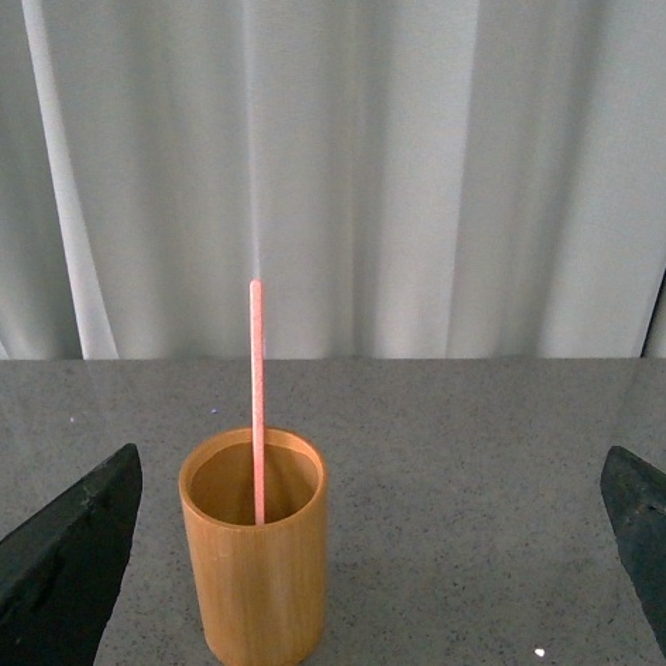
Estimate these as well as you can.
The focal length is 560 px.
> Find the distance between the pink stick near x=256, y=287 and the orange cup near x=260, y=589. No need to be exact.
About 17 cm apart.
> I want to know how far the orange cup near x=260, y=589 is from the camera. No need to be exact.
Looks like 30 cm.
